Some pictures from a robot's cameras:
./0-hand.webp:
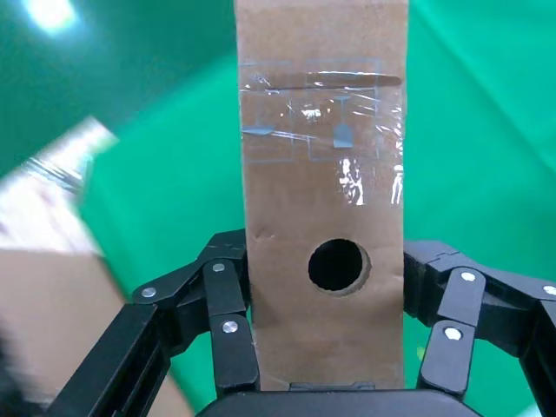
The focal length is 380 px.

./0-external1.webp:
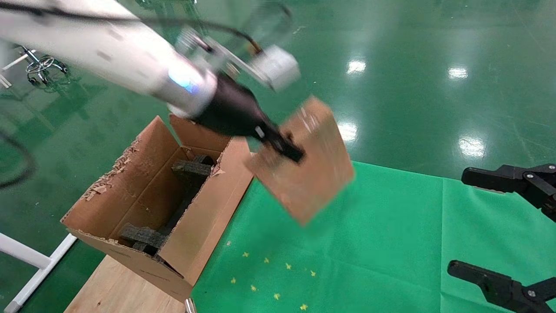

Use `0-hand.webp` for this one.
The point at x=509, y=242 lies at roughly 49.4 cm from the camera.
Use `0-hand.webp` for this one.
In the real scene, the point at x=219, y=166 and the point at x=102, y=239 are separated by 18.0 cm, point to point.
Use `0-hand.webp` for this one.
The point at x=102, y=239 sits 49.3 cm from the camera.
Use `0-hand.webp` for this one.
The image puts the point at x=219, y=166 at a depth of 50.6 cm.
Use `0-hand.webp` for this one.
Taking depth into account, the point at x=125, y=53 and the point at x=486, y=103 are 50.1 cm apart.
